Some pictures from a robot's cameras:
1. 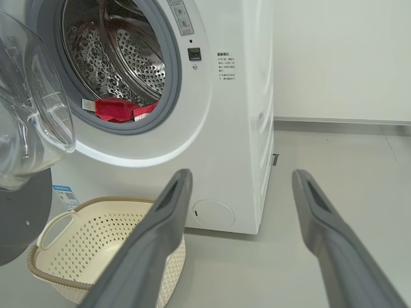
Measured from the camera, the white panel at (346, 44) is 92.1 cm away.
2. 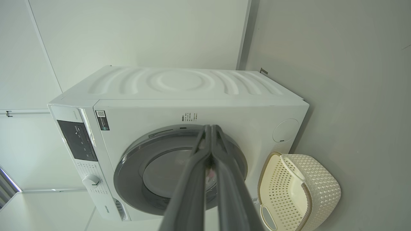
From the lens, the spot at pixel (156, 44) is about 94.8 cm away.
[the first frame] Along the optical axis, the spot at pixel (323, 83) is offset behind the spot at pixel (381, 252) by 45.2 cm.
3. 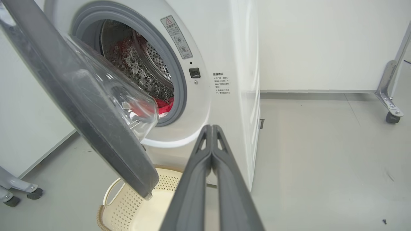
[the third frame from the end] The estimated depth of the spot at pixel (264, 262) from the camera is 59.1 cm.
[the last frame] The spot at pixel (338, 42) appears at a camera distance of 71.5 cm.
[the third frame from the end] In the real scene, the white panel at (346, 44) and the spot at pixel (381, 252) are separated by 75.2 cm, point to point.
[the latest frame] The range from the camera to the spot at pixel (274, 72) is 87.3 cm.
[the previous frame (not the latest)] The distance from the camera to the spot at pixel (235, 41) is 96.3 cm.
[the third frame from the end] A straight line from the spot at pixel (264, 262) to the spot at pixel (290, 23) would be 84.9 cm long.
